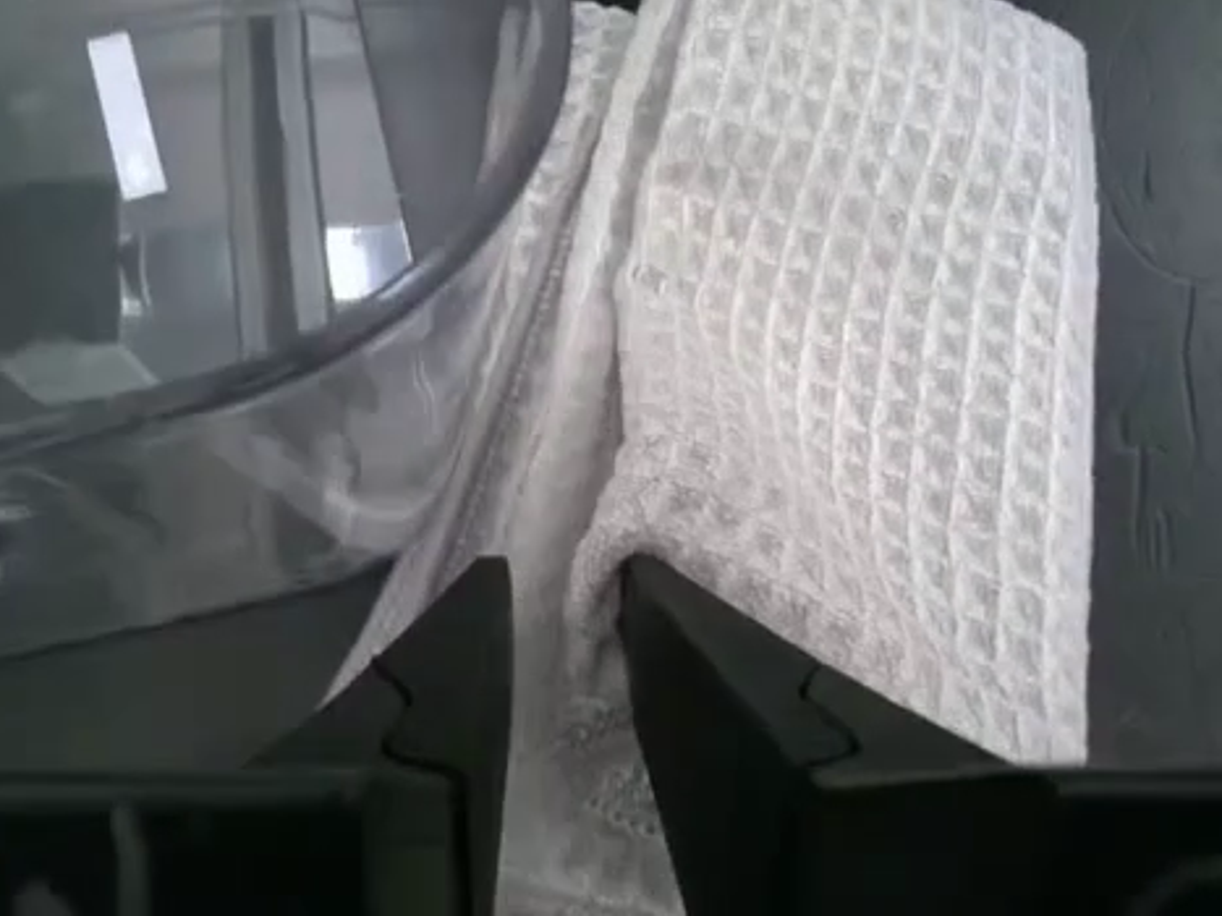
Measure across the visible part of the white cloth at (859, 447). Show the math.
Physical span ≈ 9.9 cm
Opposite edges: (495, 440), (1089, 452)
Span in pixels = √((1089 − 495)² + (452 − 440)²) = 594 px
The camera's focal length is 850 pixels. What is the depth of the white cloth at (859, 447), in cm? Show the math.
Depth = focal length × physical span / span in pixels = 850 × 9.9 / 594 = 14.2 cm
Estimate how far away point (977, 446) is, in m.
0.138
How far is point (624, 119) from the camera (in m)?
0.157
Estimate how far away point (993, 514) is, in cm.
13.5
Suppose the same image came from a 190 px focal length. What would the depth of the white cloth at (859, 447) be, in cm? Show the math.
Depth = focal length × physical span / span in pixels = 190 × 9.9 / 594 = 3.2 cm
